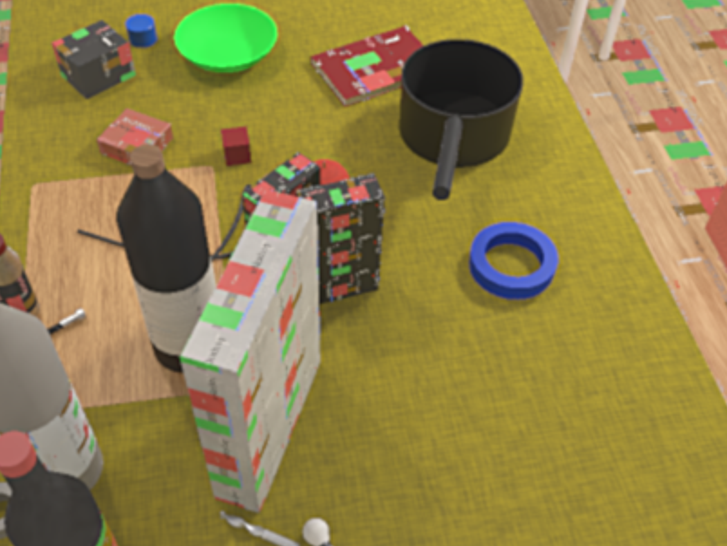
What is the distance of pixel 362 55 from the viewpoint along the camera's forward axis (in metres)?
1.42

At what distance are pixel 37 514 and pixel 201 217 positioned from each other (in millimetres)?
336

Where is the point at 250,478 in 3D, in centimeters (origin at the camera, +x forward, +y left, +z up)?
(88.6, 11.3, -20.6)

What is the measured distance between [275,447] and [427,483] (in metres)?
0.17

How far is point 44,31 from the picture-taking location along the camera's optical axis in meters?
1.47

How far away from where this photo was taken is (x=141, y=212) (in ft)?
2.84

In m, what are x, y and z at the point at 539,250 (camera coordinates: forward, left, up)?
(1.173, -0.228, 0.029)

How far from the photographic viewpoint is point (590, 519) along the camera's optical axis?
0.96 meters

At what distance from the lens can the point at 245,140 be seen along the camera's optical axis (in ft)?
4.14

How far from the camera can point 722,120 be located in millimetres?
2405

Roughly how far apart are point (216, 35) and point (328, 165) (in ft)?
1.33

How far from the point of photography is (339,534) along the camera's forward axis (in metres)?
0.94

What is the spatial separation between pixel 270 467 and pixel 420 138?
0.55 meters

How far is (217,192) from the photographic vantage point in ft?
4.09

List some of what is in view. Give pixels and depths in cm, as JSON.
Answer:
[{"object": "box", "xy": [348, 235], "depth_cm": 104.4}, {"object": "bottle", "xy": [6, 273], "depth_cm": 102.5}, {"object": "bowl", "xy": [226, 37], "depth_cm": 146.2}]
